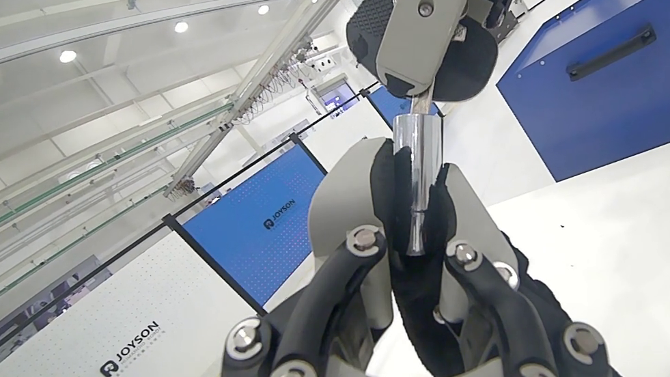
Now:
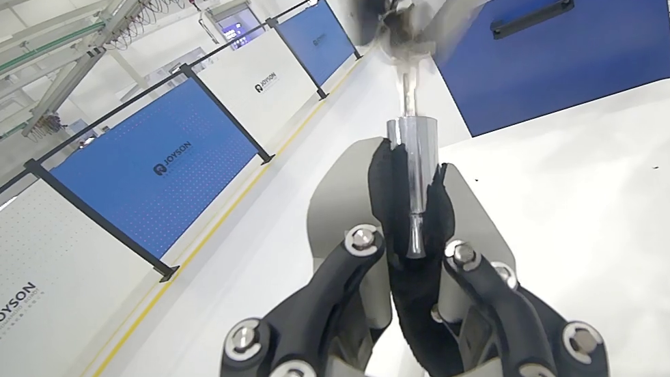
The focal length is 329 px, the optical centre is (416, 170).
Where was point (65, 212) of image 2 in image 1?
[190, 260]
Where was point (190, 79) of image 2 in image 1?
[296, 145]
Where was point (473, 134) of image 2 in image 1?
[557, 179]
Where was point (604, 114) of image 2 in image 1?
out of view
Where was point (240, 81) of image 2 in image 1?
[337, 145]
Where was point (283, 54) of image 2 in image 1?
[374, 119]
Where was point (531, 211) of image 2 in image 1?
[628, 258]
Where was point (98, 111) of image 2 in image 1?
[223, 175]
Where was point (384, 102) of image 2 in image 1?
[468, 158]
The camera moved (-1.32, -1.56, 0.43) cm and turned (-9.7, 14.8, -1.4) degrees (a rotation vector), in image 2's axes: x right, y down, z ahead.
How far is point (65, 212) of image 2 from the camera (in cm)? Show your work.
In image 1: (190, 260)
Lens distortion: too large to triangulate
Depth: about 204.3 cm
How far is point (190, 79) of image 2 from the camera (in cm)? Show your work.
In image 1: (296, 145)
Lens distortion: too large to triangulate
Depth: about 305.3 cm
